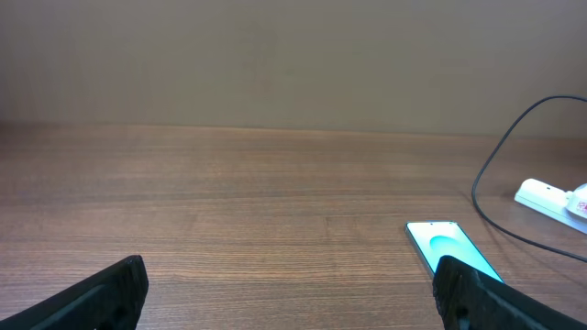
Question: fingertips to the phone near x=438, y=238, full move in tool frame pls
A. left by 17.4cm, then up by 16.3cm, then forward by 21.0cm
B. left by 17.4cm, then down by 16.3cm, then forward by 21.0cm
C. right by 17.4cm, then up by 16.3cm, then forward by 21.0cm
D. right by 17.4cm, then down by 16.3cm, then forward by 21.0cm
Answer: D

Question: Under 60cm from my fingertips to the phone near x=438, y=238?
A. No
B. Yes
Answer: B

